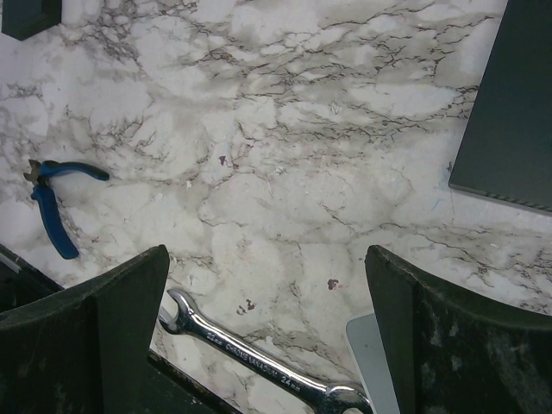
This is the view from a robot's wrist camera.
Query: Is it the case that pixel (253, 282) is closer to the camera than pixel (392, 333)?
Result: no
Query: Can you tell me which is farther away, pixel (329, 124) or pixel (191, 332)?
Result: pixel (191, 332)
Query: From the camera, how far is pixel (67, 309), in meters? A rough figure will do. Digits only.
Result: 0.08
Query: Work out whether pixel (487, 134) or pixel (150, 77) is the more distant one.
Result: pixel (150, 77)
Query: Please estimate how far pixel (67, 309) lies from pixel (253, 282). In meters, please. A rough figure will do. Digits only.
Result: 0.22
